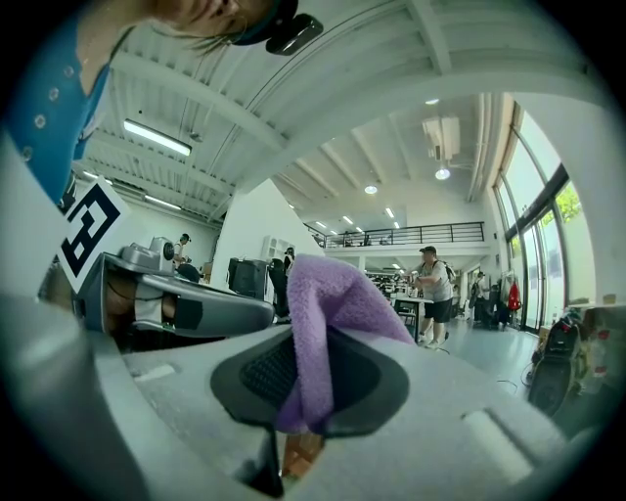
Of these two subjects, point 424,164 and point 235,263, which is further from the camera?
point 424,164

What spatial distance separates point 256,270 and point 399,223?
213.47 inches

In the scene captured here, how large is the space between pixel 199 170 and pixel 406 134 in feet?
16.713

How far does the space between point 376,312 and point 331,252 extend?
638.9cm

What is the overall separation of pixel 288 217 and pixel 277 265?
256.3 centimetres

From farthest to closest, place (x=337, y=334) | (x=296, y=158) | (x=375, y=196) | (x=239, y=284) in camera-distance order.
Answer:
(x=375, y=196)
(x=239, y=284)
(x=296, y=158)
(x=337, y=334)

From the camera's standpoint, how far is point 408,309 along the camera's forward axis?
232.8 centimetres

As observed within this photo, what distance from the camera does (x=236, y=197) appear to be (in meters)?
2.785

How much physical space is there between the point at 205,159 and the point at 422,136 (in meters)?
5.137

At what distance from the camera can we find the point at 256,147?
1.842 meters

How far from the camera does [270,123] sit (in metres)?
1.463

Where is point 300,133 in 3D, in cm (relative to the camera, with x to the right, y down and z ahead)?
(-17.8, -144.9, 152.1)

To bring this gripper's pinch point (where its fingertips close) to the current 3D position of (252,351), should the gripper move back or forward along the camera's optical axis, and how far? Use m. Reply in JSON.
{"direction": "back", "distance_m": 0.048}

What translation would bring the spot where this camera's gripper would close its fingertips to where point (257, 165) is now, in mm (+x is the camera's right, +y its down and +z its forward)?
(-985, -1536, 2134)

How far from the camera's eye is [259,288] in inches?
96.51

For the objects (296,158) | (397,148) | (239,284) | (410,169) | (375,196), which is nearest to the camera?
(296,158)

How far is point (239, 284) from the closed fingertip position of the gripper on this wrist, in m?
2.775

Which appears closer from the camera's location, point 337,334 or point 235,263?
point 337,334

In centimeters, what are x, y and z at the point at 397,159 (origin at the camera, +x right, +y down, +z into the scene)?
(264.2, -295.1, 393.2)

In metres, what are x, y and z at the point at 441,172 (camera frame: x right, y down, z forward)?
(4.184, -2.623, 3.647)

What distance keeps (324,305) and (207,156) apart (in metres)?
3.184

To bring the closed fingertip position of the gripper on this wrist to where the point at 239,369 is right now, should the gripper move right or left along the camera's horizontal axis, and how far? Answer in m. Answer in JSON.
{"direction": "left", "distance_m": 0.023}

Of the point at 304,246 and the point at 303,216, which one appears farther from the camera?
the point at 303,216

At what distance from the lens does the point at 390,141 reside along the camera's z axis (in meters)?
3.333

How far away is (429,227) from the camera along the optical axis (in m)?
4.573

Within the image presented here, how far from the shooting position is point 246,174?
8.216ft

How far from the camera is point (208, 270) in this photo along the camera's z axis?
2966mm
